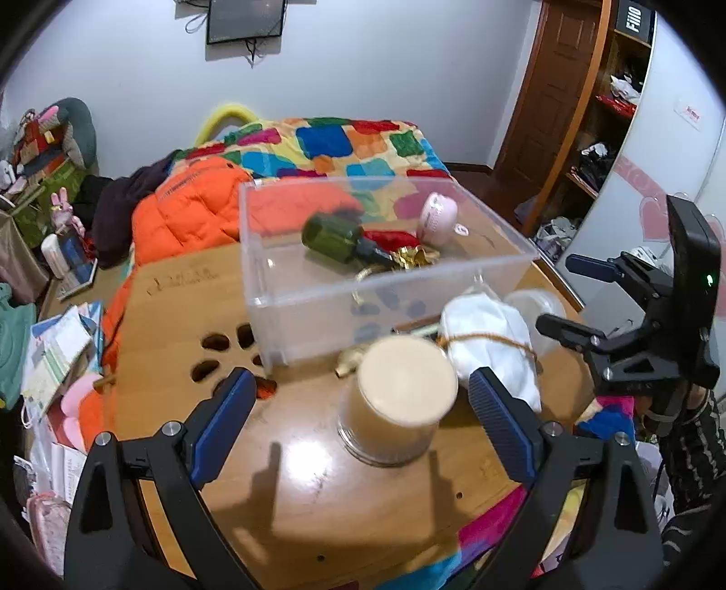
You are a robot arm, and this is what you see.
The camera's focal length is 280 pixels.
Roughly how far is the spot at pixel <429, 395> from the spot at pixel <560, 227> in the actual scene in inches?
67.5

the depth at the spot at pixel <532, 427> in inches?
2.6

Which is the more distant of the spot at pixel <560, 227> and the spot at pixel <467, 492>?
spot at pixel <560, 227>

